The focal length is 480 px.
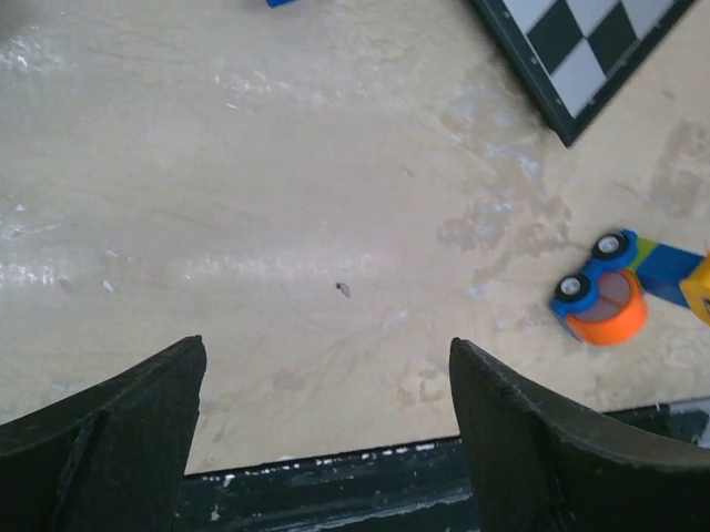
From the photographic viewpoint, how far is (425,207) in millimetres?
334

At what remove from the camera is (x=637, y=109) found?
0.38 meters

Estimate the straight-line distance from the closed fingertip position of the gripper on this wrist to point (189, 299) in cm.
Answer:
17.0

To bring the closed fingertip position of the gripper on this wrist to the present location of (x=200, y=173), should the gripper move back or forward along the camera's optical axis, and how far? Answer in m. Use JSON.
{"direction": "forward", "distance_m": 0.121}

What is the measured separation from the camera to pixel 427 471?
0.42 meters

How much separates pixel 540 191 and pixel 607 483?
33.9 centimetres

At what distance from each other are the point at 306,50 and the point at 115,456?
0.790 feet

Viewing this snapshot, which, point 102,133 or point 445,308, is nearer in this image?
point 102,133

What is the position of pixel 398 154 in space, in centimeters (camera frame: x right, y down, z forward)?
(2.9, -7.3, 31.2)

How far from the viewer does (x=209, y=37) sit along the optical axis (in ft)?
0.81

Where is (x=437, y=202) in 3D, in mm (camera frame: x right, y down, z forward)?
(58, -45, 336)

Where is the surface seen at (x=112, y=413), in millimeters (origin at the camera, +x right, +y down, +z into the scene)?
(-44, 27, 86)

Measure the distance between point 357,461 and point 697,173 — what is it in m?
0.40

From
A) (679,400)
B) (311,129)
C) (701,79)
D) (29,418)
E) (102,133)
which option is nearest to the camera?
(29,418)

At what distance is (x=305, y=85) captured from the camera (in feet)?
0.90

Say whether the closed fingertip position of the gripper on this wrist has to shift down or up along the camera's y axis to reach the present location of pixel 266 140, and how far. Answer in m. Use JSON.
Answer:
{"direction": "up", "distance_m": 0.099}

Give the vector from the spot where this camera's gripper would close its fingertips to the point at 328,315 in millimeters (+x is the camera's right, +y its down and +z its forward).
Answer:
(-9, 9, 185)

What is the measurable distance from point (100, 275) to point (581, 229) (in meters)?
0.36

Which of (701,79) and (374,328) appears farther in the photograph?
(701,79)

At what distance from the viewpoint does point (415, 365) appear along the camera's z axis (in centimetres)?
37.9

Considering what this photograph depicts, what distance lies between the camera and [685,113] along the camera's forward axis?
40.1 cm

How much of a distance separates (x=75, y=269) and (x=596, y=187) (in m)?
0.38

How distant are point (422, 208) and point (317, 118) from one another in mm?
97

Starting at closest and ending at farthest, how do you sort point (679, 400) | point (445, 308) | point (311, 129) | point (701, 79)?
point (311, 129) < point (445, 308) < point (701, 79) < point (679, 400)

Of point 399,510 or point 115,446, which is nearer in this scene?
point 115,446

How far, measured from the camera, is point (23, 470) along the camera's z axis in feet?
0.20

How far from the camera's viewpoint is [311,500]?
1.244 ft
